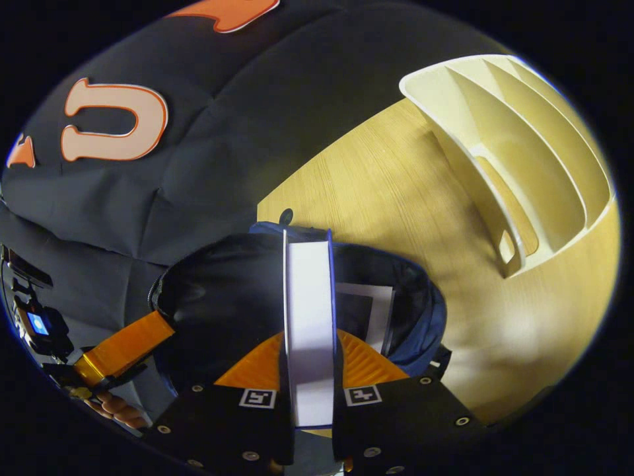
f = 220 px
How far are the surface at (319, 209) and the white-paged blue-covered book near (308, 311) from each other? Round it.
0.31 m
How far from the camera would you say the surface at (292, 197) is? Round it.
0.51 m
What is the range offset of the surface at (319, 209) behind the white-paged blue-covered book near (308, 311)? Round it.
0.29 m
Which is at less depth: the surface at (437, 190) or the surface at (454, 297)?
The surface at (454, 297)
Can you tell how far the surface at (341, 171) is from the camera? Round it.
0.40 m
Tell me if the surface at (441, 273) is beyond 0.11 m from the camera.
Yes
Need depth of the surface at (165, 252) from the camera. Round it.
0.60 m
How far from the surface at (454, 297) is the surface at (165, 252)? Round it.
0.78 m
